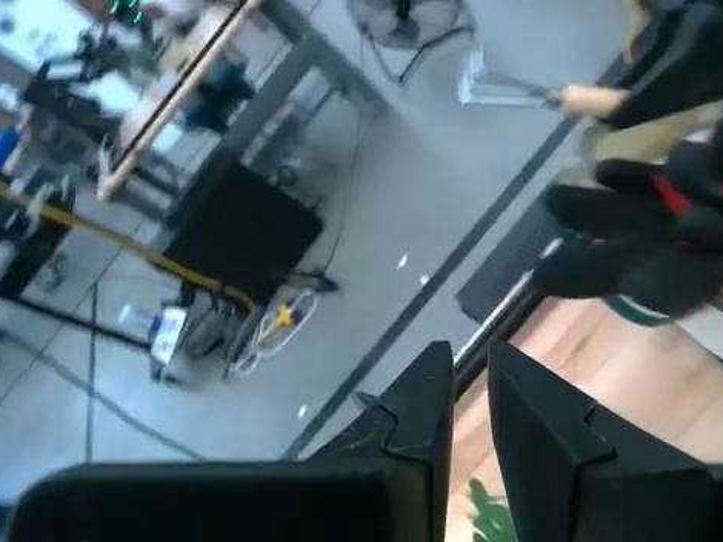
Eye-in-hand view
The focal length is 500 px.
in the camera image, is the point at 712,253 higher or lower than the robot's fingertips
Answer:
Higher.
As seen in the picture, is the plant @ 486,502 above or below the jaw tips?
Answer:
Below.
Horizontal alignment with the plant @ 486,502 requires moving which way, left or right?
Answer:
Right.
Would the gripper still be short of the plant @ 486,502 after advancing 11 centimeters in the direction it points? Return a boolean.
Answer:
True
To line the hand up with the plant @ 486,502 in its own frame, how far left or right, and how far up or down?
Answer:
3.9 centimeters right, then 26.1 centimeters down.
